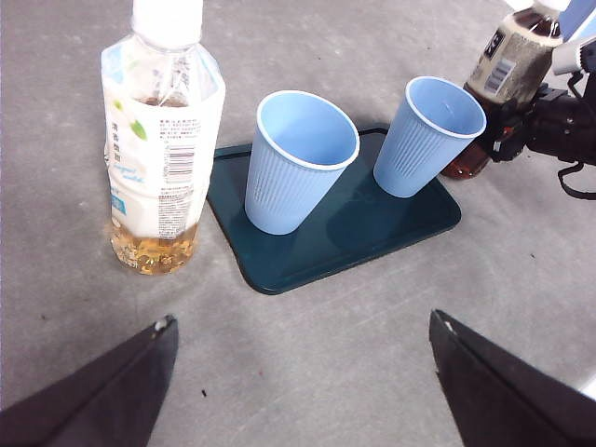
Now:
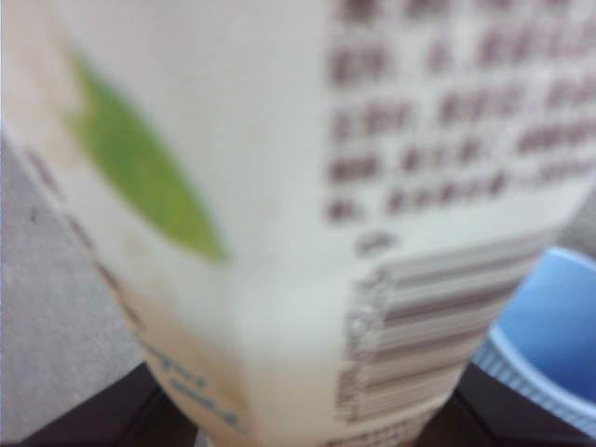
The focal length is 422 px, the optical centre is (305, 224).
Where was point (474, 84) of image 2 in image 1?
out of view
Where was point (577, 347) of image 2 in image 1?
[320, 149]
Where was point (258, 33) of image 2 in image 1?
out of view
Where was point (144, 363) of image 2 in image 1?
on the gripper
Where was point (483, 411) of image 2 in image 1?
on the gripper
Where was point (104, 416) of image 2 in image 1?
on the gripper
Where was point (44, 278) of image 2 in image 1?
out of view
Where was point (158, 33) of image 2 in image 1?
out of view
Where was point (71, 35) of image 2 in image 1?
out of view
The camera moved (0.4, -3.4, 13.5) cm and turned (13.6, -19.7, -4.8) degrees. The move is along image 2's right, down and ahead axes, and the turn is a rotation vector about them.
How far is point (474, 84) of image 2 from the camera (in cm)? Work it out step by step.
Match in image 1: out of view, so can't triangulate
Depth by eye ≈ 3.3 cm
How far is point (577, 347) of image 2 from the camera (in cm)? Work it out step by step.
Match in image 1: (320, 149)
Lens distortion: small
Corrected for the turn = (320, 149) rotated by (-13.6, 19.7, 4.8) degrees = (475, 257)
Parallax in x = 475 - 577 = -102 px
Pixels from centre = 475 - 305 = 170 px
Depth = (focal length × move right - pixels from centre × move ahead) / parallax = (422 × 0.4 - 170 × 13.5) / (-102) = (168.8 - 2295) / (-102) = -2126.2 / (-102) = 20.8 cm
